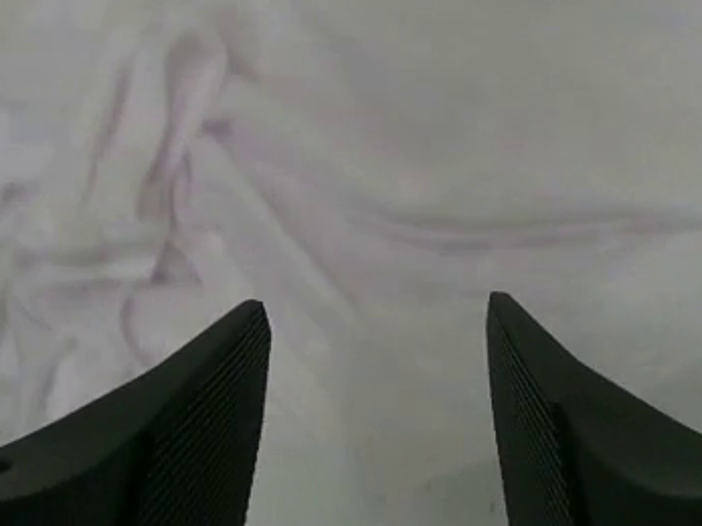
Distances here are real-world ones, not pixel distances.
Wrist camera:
The direct distance between the spot at pixel (x=47, y=65) and the spot at pixel (x=90, y=377) works out to 122 millimetres.
The straight-line distance between the spot at pixel (x=456, y=332) and the spot at pixel (x=444, y=326) is 4 millimetres.
The spot at pixel (x=571, y=474) lies at roughly 75 millimetres from the camera.
As the crow flies, the spot at pixel (x=312, y=233) to the spot at pixel (x=338, y=431) is 63 millimetres.
As for the spot at pixel (x=456, y=332) and the spot at pixel (x=90, y=377), the farther away is the spot at pixel (x=90, y=377).
Subtracting the depth of the spot at pixel (x=338, y=431) from that of the spot at pixel (x=47, y=65) gives 58 millimetres.
